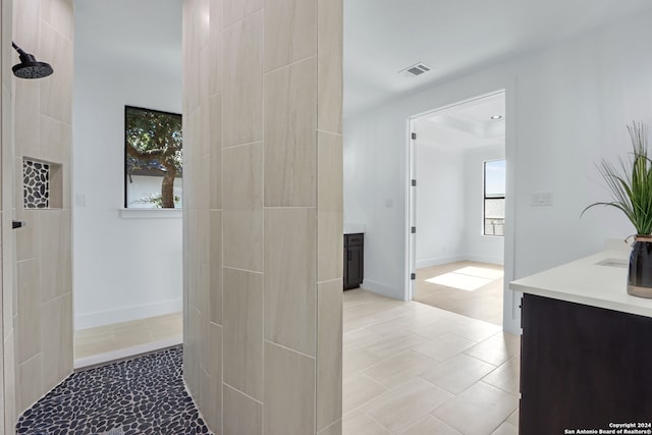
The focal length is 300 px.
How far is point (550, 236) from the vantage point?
8.50 feet

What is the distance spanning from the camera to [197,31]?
66.7 inches

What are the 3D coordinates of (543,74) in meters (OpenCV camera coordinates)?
(1.89, -1.24, 2.61)

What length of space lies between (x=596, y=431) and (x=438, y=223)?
18.7 feet

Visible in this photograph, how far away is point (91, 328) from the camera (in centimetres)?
285

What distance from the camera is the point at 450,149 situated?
6.69 metres

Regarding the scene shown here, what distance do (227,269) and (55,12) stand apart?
209 cm

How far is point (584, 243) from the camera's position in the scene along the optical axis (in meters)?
2.41

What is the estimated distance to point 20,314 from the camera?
5.61ft

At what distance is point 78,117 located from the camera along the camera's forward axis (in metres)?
2.82

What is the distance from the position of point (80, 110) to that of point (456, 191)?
6.65m

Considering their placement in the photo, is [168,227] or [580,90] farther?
[168,227]

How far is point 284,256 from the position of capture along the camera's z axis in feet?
3.82

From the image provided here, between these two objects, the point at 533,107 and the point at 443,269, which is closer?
the point at 533,107

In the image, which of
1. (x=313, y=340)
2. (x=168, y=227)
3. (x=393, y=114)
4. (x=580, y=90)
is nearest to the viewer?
(x=313, y=340)

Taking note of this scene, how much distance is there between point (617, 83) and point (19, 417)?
4.42 metres

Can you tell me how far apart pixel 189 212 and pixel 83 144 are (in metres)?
1.93

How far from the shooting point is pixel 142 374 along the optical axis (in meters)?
2.09

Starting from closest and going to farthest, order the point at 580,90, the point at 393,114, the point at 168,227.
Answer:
1. the point at 580,90
2. the point at 168,227
3. the point at 393,114

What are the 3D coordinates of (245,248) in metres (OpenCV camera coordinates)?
(-0.35, 0.13, 1.29)

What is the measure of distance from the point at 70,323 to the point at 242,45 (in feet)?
7.20

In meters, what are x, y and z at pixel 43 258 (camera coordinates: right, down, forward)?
(-1.77, 0.25, 1.88)
